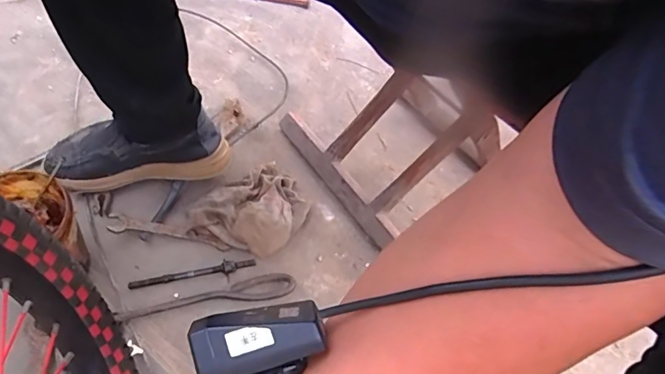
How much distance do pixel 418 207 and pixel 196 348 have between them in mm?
538

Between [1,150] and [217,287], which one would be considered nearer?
[217,287]

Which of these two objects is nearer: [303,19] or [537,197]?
[537,197]

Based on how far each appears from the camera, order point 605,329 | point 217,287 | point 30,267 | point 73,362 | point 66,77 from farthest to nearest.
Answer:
point 66,77, point 217,287, point 73,362, point 30,267, point 605,329

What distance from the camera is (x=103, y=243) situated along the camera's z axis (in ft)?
1.929

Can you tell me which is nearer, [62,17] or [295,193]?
[62,17]

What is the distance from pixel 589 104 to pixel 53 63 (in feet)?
2.899

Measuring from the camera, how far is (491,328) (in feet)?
0.713

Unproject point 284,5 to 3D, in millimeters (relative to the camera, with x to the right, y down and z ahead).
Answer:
(-107, -373, 993)

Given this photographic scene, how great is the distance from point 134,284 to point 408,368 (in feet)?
1.507

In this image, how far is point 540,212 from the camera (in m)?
0.216

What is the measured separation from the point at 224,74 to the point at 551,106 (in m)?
0.695

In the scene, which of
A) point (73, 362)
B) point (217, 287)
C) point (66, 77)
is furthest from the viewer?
point (66, 77)

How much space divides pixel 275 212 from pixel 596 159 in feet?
1.601

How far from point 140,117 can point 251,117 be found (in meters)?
0.255

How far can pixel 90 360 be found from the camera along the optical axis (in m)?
0.399

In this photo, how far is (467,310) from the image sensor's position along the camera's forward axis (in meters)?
0.220

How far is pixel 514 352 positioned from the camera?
0.714 ft

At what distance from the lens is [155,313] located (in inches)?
21.81

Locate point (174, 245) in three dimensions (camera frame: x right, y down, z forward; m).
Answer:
(-0.217, 0.079, 0.611)

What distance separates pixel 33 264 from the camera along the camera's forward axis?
1.129 ft

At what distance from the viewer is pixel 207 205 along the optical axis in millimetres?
615

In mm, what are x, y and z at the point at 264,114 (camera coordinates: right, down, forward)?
(-118, -121, 790)
